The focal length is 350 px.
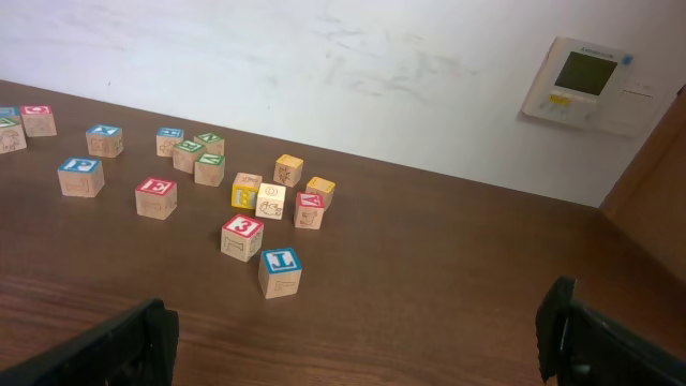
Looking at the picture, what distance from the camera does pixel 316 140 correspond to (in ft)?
2.030

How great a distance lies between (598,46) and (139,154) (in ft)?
2.244

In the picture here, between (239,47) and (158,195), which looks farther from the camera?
(239,47)

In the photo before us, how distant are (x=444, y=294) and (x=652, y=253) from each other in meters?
0.444

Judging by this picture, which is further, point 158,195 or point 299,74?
point 299,74

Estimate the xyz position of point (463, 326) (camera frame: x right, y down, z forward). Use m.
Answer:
(0.119, 0.129, 0.333)

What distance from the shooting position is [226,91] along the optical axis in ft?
1.895

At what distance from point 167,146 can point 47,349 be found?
29.3cm

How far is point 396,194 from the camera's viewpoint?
0.536 meters

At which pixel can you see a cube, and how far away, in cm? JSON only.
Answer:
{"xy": [311, 204], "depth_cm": 40.1}

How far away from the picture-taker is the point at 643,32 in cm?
51.6

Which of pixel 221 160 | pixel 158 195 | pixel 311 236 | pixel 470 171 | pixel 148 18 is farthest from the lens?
pixel 470 171

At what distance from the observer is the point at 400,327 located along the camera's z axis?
31.6 cm

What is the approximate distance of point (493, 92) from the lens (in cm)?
56.8

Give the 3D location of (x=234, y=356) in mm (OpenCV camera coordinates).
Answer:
(-78, 122, 256)

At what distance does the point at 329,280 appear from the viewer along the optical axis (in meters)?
0.347

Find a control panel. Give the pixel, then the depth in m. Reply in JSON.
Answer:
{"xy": [583, 79], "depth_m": 0.543}

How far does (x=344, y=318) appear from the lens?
310mm

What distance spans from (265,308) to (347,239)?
14.1 centimetres
